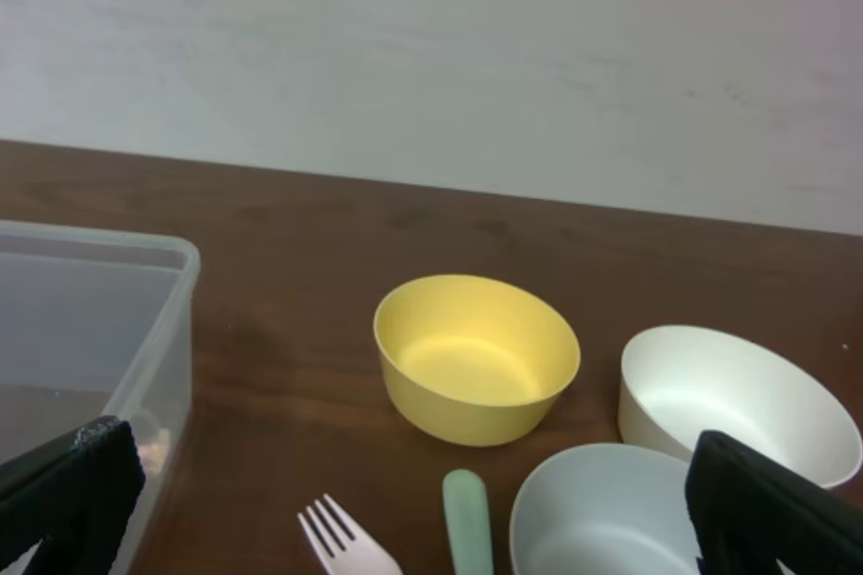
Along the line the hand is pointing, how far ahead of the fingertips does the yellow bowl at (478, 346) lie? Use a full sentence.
The yellow bowl at (478, 346) lies ahead of the gripper tips, along the gripper axis, by 10.2 inches.
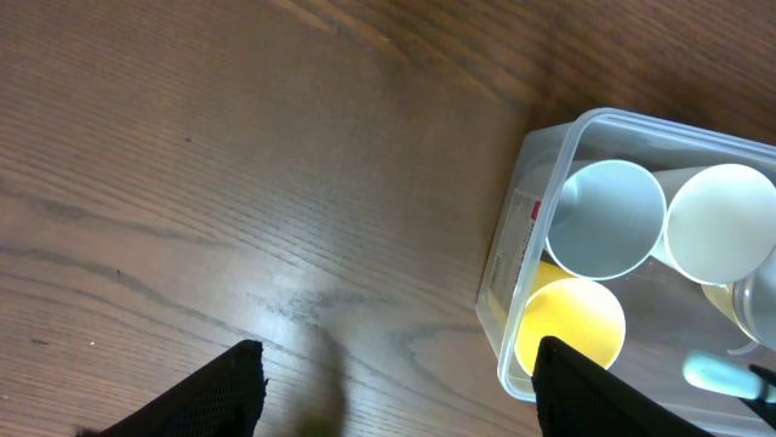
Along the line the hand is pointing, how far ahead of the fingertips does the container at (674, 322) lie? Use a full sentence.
The container at (674, 322) lies ahead of the gripper tips, along the gripper axis, by 8.4 inches.
